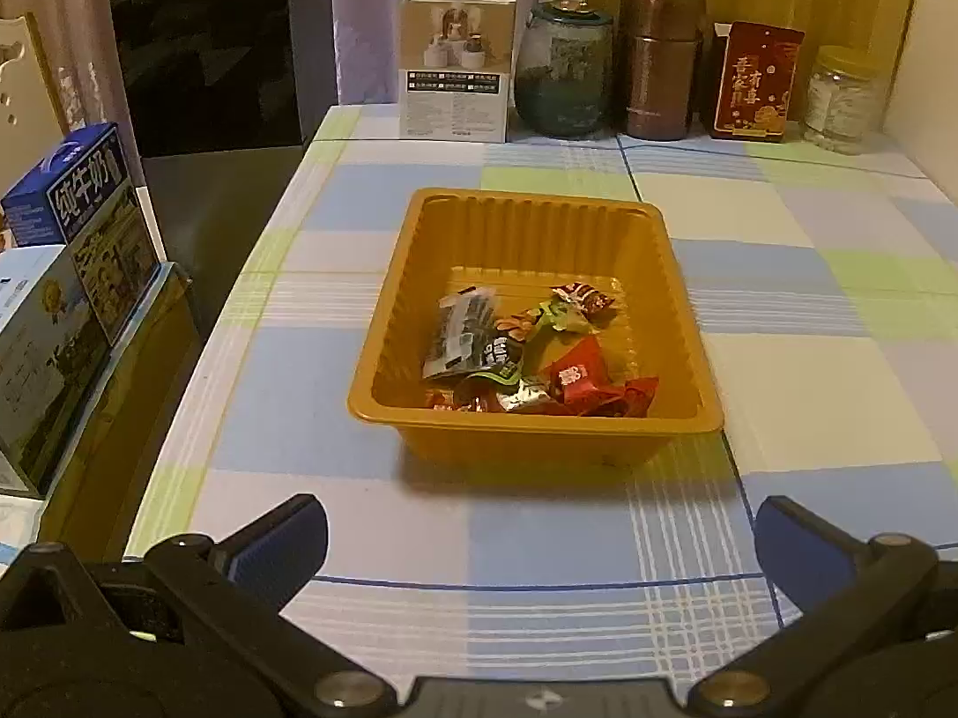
Q: Which is at a greater distance from the camera, the brown canister or the orange plastic tray at column 517, row 246?
A: brown canister
Q: Before I do anything, I need to know how wide the orange plastic tray at column 517, row 246 is. Measure in m. Number only.
A: 0.215
Q: How far is the black appliance at column 224, row 16 from where the picture was taken in m? Number only.
A: 0.812
